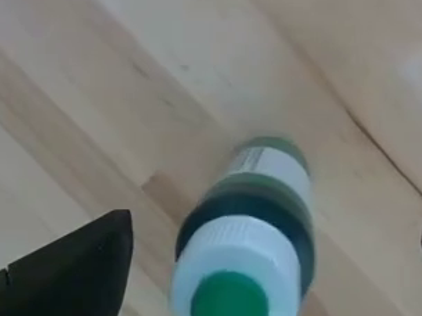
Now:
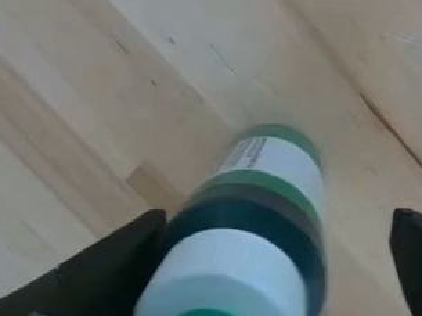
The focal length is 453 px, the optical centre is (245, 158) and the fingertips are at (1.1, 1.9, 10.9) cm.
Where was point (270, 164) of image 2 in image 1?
[267, 168]
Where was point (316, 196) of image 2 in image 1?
[306, 195]
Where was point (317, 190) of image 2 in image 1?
[307, 191]
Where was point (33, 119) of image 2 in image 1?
[60, 135]
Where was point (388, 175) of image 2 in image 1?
[370, 178]
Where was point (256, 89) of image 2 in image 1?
[256, 107]
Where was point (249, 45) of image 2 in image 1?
[250, 69]
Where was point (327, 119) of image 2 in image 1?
[316, 132]
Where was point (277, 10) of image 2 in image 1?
[273, 40]
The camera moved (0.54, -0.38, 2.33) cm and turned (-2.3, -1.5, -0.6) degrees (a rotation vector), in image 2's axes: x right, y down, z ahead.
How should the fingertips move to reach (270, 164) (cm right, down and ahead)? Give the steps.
In image 1: (267, 168)
Lens distortion: small
Without the rotation = (267, 168) rotated by (2.3, 1.5, 0.6) degrees = (279, 150)
Shift in y = 150 − 164 = -14 px
Pixels from centre = 150 − 158 = -8 px
Depth = (focal length × move down − pixels from centre × move ahead) / shift = (453 × (-0.38) − (-8) × 2.33) / (-14) = (-172.14 − (-18.64)) / (-14) = -153.5 / (-14) = 11.0 cm
Right of the camera = (x − centre x) × depth / focal length = (270 − 245) × 11.0 / 453 = 0.6 cm
Down from the camera = (y − centre y) × depth / focal length = (164 − 158) × 11.0 / 453 = 0.1 cm
Offset = (right, down, depth) − fingertips = (0.6, 0.1, 11.0) − (1.1, 1.9, 10.9) = (-0.5, -1.8, 0.1) cm
If I closed now, would that point be between the fingertips? maybe
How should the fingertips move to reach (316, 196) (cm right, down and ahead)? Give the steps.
In image 1: (306, 195)
Lens distortion: small
Without the rotation = (306, 195) rotated by (2.3, 1.5, 0.6) degrees = (318, 178)
Shift in y = 178 − 196 = -18 px
Pixels from centre = 178 − 158 = 20 px
Depth = (focal length × move down − pixels from centre × move ahead) / shift = (453 × (-0.38) − 20 × 2.33) / (-18) = (-172.14 − 46.6) / (-18) = -218.74 / (-18) = 12.2 cm
Right of the camera = (x − centre x) × depth / focal length = (316 − 245) × 12.2 / 453 = 1.9 cm
Down from the camera = (y − centre y) × depth / focal length = (196 − 158) × 12.2 / 453 = 1.0 cm
Offset = (right, down, depth) − fingertips = (1.9, 1.0, 12.2) − (1.1, 1.9, 10.9) = (0.8, -0.9, 1.3) cm
If I closed now, would that point be between the fingertips? maybe
